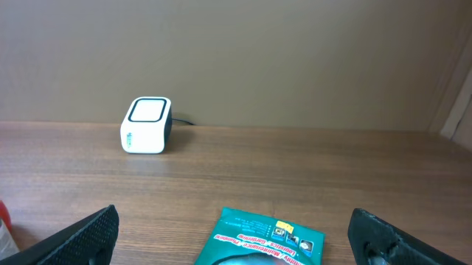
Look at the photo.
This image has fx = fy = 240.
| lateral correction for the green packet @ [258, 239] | Right |
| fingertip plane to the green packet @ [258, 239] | 0.131 meters |
